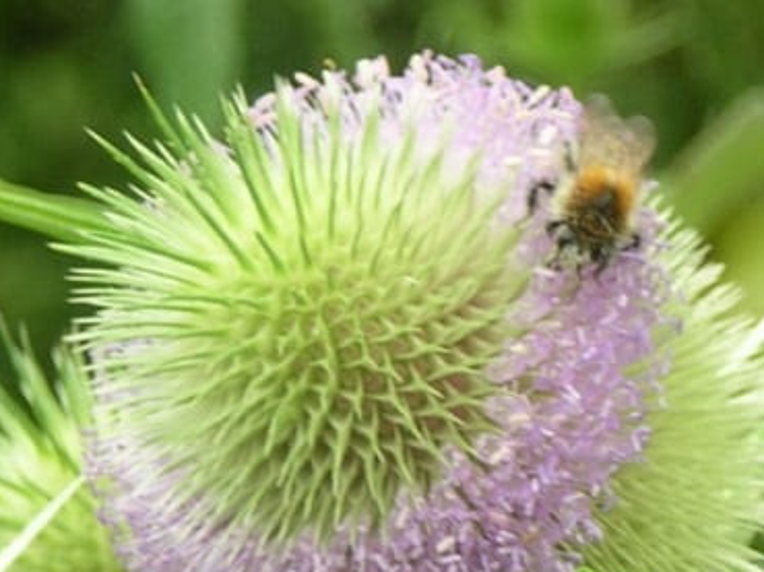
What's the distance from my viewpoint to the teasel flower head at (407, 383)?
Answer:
Looks like 238 millimetres.
